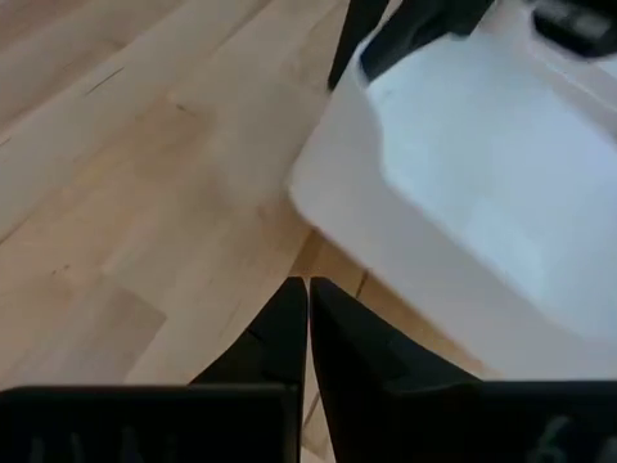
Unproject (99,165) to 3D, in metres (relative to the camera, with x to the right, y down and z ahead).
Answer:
(-0.120, -0.038, 0.231)

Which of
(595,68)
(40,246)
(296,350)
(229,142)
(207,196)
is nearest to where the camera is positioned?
(296,350)

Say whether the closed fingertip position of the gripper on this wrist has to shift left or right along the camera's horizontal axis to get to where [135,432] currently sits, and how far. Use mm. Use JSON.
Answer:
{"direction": "left", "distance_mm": 17}

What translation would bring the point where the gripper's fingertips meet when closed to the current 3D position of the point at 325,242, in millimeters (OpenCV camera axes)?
(8, -12, 162)

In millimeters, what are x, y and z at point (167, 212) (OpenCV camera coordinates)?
(-81, -11, 235)

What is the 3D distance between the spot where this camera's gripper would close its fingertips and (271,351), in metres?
0.043

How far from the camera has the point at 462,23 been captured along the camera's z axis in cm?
19.9

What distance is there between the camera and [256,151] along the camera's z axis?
28.4cm

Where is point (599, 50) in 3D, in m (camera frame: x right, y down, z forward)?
(0.123, -0.077, 0.187)

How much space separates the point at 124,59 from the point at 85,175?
9.9cm

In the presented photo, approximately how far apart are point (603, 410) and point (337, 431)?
0.054 m

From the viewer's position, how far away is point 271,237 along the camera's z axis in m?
0.256

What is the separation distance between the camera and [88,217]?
0.215 metres

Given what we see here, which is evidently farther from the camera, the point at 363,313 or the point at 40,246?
the point at 40,246

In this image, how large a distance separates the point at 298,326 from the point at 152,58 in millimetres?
272

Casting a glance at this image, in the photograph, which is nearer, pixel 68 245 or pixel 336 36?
pixel 68 245

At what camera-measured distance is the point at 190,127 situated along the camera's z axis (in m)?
0.270

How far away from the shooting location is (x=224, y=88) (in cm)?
30.0

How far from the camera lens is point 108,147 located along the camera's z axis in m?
0.239

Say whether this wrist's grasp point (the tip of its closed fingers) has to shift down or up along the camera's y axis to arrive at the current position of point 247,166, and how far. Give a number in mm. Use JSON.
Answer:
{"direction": "up", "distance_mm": 61}

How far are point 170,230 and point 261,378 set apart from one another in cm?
18.7

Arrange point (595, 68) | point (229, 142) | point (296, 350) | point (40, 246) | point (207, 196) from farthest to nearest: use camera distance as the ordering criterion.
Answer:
point (595, 68)
point (229, 142)
point (207, 196)
point (40, 246)
point (296, 350)

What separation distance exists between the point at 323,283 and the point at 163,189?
0.552ft

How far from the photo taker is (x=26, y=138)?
22.1cm

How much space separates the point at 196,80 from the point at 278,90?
2.51 inches

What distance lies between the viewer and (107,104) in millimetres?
253
